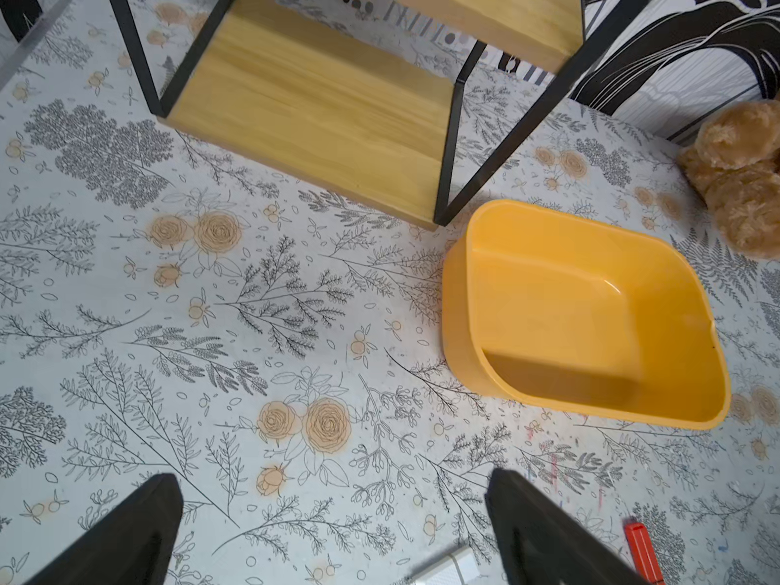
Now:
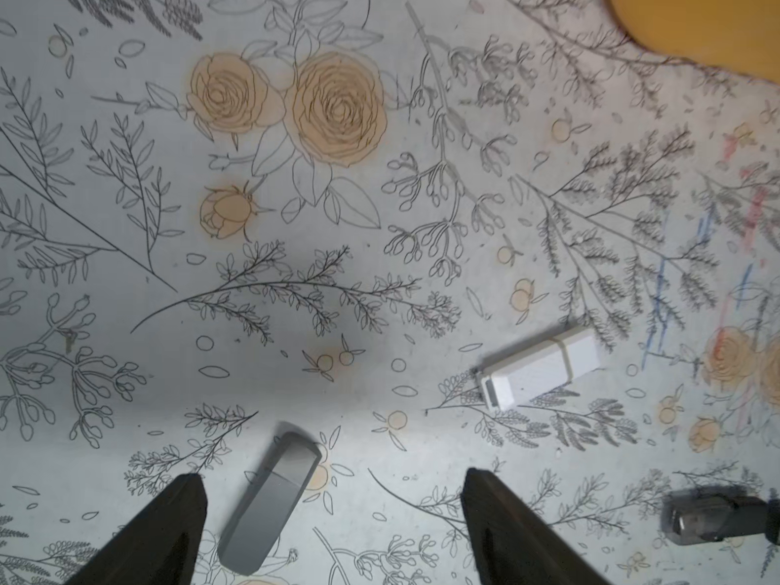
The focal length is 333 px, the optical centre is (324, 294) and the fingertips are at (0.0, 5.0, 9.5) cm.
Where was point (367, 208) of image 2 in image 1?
[342, 475]
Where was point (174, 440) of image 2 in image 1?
out of view
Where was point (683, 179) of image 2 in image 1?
[509, 452]
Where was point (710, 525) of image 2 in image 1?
out of view
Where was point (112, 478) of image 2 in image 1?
out of view
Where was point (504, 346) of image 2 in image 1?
[423, 560]
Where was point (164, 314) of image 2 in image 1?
[231, 542]
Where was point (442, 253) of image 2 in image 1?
[382, 500]
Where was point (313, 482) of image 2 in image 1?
out of view
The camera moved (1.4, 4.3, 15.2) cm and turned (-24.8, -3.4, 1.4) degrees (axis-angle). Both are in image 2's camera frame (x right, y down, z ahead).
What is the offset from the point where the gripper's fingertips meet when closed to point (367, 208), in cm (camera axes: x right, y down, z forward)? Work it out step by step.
Match in image 1: (342, 475)
Lens distortion: small, but non-square pixels can throw off triangulation
Depth by eye ~ 13.2 cm
Right of the camera ~ 1.7 cm
Down from the camera ~ -3.2 cm
Offset = (right, down, depth) - fingertips = (1.7, -3.2, 13.2) - (0.0, 5.0, 9.5) = (1.7, -8.2, 3.7) cm
Between the fingers? no
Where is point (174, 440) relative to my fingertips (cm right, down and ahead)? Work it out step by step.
Match in image 1: out of view, so can't triangulate
Depth by eye ~ 13.0 cm
Right of the camera ~ -5.9 cm
Down from the camera ~ 5.3 cm
Offset = (right, down, depth) - fingertips = (-5.9, 5.3, 13.0) - (0.0, 5.0, 9.5) = (-5.9, 0.3, 3.5) cm
Between the fingers? no
